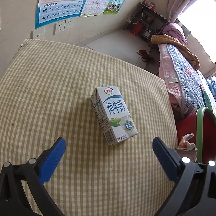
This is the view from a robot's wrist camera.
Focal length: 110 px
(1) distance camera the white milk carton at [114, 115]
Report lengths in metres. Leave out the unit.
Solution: 0.190
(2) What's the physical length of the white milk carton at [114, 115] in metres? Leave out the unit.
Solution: 0.109
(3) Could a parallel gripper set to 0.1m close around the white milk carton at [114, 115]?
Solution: yep
